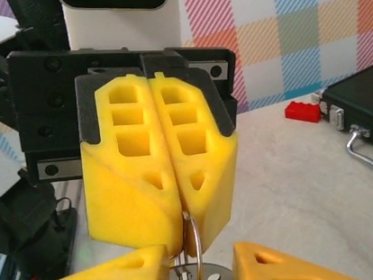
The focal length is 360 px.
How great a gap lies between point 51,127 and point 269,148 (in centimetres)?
50.8

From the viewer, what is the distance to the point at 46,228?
467mm

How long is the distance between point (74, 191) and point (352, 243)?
460 mm

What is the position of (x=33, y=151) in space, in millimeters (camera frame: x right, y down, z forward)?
(-66, 5, 155)

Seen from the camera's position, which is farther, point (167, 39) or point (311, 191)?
point (311, 191)

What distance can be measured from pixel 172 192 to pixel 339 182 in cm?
47.6

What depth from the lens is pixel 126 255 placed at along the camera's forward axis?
0.084m

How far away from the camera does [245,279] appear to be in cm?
7.3

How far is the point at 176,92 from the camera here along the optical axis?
0.430ft

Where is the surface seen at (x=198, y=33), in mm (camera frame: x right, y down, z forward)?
(24, -212, 695)

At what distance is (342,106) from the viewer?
0.570m

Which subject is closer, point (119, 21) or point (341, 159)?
point (119, 21)

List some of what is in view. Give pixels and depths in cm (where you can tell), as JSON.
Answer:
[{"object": "keyring", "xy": [192, 259]}, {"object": "small red tag", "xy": [302, 111], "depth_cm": 65.4}]

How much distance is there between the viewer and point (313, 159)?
566mm

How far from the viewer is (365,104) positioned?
54.3cm

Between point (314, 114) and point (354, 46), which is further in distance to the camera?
point (354, 46)

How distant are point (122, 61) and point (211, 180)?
0.073 meters

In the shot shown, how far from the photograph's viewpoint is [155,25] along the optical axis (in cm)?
15.8
